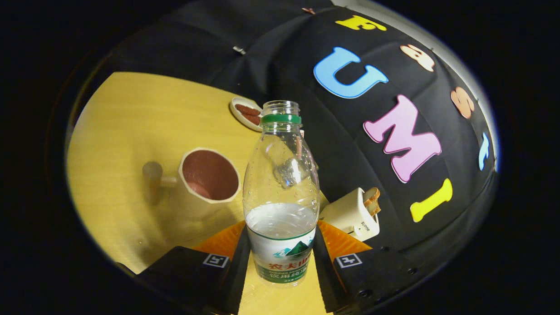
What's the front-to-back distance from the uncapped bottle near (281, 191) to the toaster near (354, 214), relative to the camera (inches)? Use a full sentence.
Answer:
How much farther the toaster near (354, 214) is than the uncapped bottle near (281, 191) from the camera: 6.6 inches.
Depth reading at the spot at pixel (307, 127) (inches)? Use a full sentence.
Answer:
The z-distance from the camera to the spot at pixel (307, 127) is 25.8 inches.
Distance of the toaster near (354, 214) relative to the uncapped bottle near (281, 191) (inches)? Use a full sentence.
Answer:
In the real scene, the uncapped bottle near (281, 191) and the toaster near (354, 214) are separated by 10.0 inches, point to point.
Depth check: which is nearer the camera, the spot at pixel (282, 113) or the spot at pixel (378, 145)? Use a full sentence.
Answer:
The spot at pixel (282, 113) and the spot at pixel (378, 145) differ in depth, and the closer of them is the spot at pixel (282, 113).
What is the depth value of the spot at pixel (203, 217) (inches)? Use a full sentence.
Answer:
Measured from the camera, the spot at pixel (203, 217) is 7.6 inches away.
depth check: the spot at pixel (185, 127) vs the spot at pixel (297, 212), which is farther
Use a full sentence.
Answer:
Of the spot at pixel (185, 127) and the spot at pixel (297, 212), the more remote from the camera is the spot at pixel (185, 127).
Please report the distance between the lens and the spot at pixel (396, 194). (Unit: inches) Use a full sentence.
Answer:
The spot at pixel (396, 194) appears at a camera distance of 18.9 inches.
